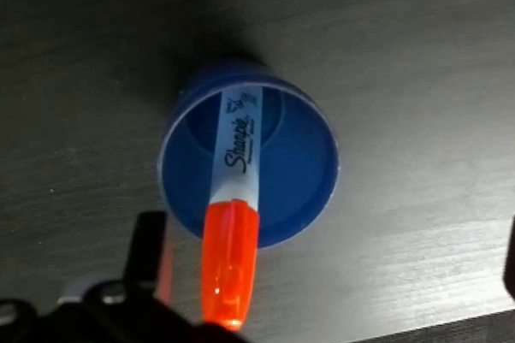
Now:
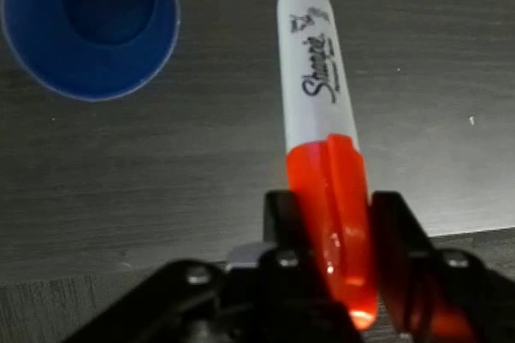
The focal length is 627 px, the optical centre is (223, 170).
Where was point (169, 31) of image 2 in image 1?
[324, 168]
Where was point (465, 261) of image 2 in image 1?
on the gripper
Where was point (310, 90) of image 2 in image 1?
out of view
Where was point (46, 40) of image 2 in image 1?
[187, 175]
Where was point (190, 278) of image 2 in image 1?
on the gripper
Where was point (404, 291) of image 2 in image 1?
on the gripper
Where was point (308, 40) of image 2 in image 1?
out of view
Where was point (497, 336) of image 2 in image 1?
on the gripper
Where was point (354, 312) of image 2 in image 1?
on the gripper
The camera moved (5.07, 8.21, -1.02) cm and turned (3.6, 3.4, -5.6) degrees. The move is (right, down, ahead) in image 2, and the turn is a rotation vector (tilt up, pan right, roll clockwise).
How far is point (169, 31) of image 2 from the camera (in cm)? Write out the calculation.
Match in image 1: (324, 168)
Lens distortion: small
Without the rotation = (324, 168) rotated by (-3.6, -3.4, 5.6) degrees = (284, 215)
Shift in y = 215 - 31 = 184 px
Pixels from centre = 215 - 170 = 45 px
Depth = (focal length * move down - pixels from centre * move ahead) / shift = (627 * 8.21 - 45 * (-1.02)) / 184 = (5147.67 - (-45.9)) / 184 = 5193.57 / 184 = 28.2 cm
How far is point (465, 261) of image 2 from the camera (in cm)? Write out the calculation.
Match in image 1: it moves with the camera, so can't triangulate
Estimated depth: about 12.8 cm
